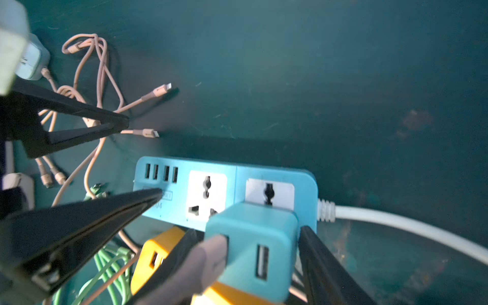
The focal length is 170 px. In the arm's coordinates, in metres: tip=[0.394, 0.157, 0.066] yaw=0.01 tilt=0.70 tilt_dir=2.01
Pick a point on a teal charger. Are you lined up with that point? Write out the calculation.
Teal charger: at (253, 243)
Spot straight below the gripper: (245, 240)
Gap right in the picture ≈ 0.009 m
Gap up in the picture ≈ 0.004 m
Picture right, in the arm's axes = (cos(yaw), sin(yaw)) = (cos(0.01), sin(0.01)) = (1.000, 0.010)
Picture up, in the arm's axes = (-sin(yaw), cos(yaw)) = (-0.010, 1.000)
Move = gap right · picture right + gap up · picture up = 0.009 · (1.000, 0.010) + 0.004 · (-0.010, 1.000) = (0.009, 0.004) m
New position = tip + move = (0.394, 0.157) + (0.009, 0.004) = (0.403, 0.161) m
Distance to move = √(0.009² + 0.004²) = 0.010 m
Lined up (within 0.02 m)? 0.010 < 0.02, so yes
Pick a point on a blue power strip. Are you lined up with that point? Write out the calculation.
Blue power strip: at (227, 169)
Spot straight below the gripper: (245, 240)
Gap right in the picture ≈ -0.022 m
Gap up in the picture ≈ 0.037 m
Picture right, in the arm's axes = (cos(yaw), sin(yaw)) = (cos(0.01), sin(0.01)) = (1.000, 0.010)
Picture up, in the arm's axes = (-sin(yaw), cos(yaw)) = (-0.010, 1.000)
Move = gap right · picture right + gap up · picture up = -0.022 · (1.000, 0.010) + 0.037 · (-0.010, 1.000) = (-0.022, 0.037) m
New position = tip + move = (0.394, 0.157) + (-0.022, 0.037) = (0.372, 0.194) m
Distance to move = √((-0.022)² + 0.037²) = 0.043 m
Lined up (within 0.02 m)? 0.043 ≥ 0.02, so no
